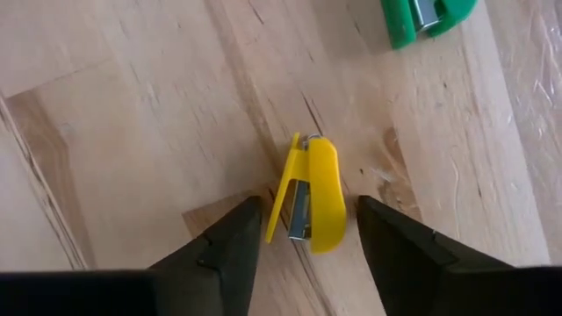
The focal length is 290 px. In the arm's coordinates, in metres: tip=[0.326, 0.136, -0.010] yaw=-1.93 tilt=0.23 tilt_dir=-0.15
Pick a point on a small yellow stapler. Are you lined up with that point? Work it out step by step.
Small yellow stapler: at (313, 192)
Spot straight below the gripper: (314, 207)
Offset right in the picture ≈ -0.001 m
Offset up in the picture ≈ 0.009 m
Picture right, in the arm's axes = (cos(yaw), sin(yaw)) = (cos(-1.93), sin(-1.93)) = (-0.352, -0.936)
Picture up, in the arm's axes = (-sin(yaw), cos(yaw)) = (0.936, -0.352)
Move = offset right × picture right + offset up × picture up = -0.001 × (-0.352, -0.936) + 0.009 × (0.936, -0.352) = (0.009, -0.002) m
Target = tip + move = (0.326, 0.136) + (0.009, -0.002) = (0.335, 0.134) m
Distance to move = √(0.009² + (-0.002)²) = 0.009 m
Lined up (within 0.02 m)? 0.009 < 0.02, so yes
